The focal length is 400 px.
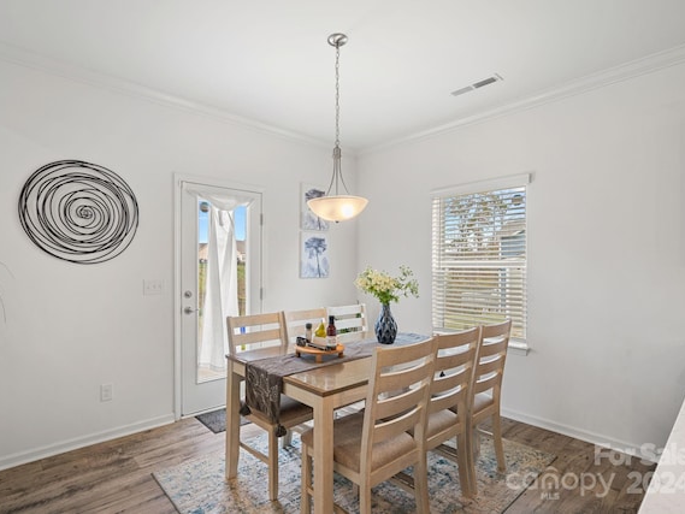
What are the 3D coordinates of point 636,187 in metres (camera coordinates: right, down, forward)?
(2.01, -0.48, 2.77)

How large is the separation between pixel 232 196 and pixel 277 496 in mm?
2476

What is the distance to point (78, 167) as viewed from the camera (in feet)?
9.16

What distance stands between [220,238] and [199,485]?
200cm

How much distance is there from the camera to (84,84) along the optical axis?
9.28 ft

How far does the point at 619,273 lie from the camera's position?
2845mm

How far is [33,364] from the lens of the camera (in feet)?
8.56

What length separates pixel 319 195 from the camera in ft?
14.5

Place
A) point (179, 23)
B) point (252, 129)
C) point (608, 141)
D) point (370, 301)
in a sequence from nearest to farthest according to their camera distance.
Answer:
point (179, 23)
point (608, 141)
point (252, 129)
point (370, 301)

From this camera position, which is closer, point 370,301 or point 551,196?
point 551,196

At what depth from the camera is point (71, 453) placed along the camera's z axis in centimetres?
270

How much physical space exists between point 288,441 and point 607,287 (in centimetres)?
254

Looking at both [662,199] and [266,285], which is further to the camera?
[266,285]

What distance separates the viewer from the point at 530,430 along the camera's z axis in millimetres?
3147

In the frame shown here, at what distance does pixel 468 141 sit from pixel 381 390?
110 inches

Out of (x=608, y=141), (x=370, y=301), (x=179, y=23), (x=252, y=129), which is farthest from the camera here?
(x=370, y=301)

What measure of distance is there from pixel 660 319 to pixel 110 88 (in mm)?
4196

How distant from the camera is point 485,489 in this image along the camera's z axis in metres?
2.32

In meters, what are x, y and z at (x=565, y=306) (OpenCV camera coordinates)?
(1.72, 0.38, 3.11)

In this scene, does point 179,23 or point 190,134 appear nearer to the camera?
point 179,23

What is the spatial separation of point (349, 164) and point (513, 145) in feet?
6.36

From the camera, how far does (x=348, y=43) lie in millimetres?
2509

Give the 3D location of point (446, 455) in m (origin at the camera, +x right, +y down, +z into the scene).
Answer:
(0.60, 1.16, 2.33)
